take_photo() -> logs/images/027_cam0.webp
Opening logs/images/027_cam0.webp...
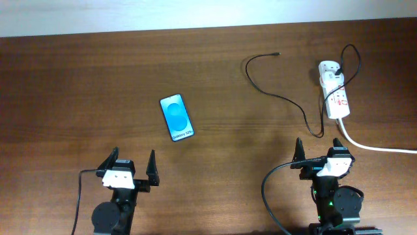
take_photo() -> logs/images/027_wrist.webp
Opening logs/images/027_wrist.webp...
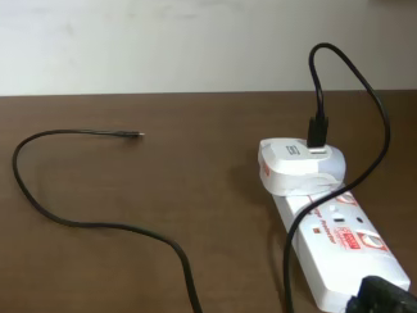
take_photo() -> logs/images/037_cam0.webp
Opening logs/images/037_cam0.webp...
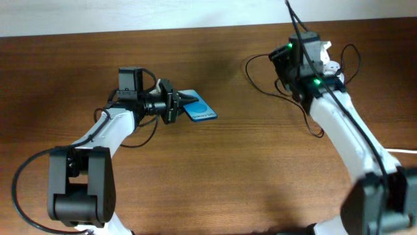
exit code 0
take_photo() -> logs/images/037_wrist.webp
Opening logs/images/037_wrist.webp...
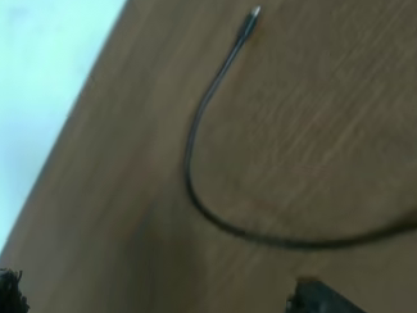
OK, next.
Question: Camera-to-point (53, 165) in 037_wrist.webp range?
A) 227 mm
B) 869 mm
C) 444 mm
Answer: C

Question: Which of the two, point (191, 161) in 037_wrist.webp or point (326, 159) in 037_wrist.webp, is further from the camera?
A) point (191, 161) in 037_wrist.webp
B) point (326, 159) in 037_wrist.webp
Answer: A

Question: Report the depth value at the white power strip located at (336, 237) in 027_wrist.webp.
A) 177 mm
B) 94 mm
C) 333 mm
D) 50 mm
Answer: C

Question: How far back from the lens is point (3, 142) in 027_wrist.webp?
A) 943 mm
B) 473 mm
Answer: B

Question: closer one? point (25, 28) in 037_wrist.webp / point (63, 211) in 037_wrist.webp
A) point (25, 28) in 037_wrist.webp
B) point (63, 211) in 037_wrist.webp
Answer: A

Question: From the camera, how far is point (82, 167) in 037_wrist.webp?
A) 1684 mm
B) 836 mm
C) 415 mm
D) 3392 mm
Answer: C

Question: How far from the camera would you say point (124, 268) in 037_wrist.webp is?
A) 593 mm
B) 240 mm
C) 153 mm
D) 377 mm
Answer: D

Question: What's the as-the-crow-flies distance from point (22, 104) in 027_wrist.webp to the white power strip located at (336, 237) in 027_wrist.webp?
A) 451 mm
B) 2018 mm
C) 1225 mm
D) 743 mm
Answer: A

